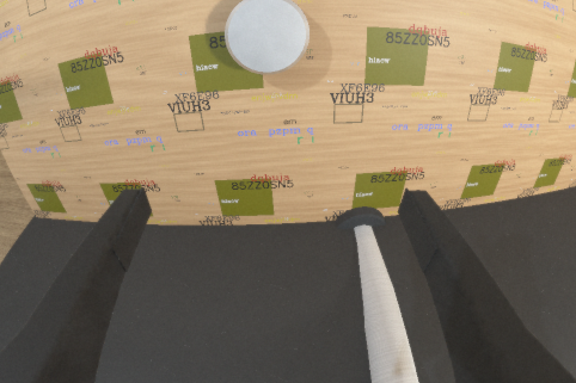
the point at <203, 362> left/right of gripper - Left
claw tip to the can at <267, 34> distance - 22.3 centimeters
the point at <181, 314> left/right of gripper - Left
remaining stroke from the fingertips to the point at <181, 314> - 8.8 centimeters
